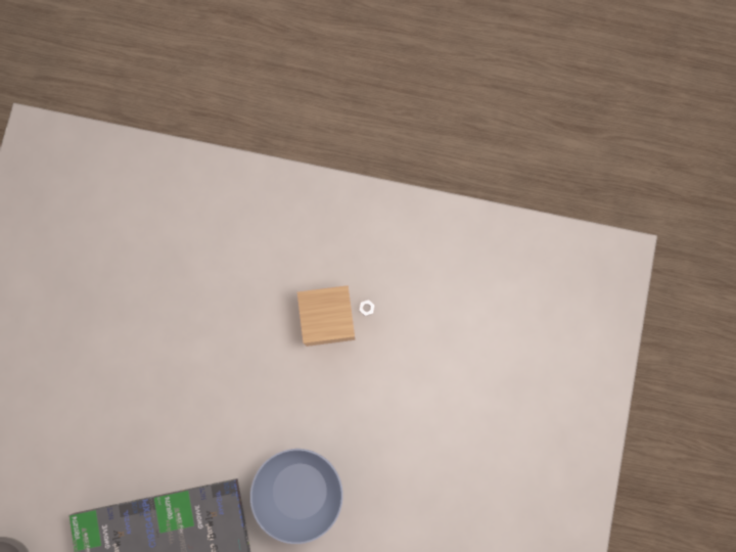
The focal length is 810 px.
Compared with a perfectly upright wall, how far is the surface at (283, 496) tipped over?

90°

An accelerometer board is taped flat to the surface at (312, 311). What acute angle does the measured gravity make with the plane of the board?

90°

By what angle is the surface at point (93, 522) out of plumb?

90°

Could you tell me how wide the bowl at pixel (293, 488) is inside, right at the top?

9.7 centimetres

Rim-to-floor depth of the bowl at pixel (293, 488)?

4.5 centimetres

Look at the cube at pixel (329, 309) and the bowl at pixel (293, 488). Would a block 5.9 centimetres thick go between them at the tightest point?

Yes

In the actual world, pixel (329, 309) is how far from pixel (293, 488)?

20.9 centimetres

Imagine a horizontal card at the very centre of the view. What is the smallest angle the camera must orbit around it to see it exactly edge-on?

81°

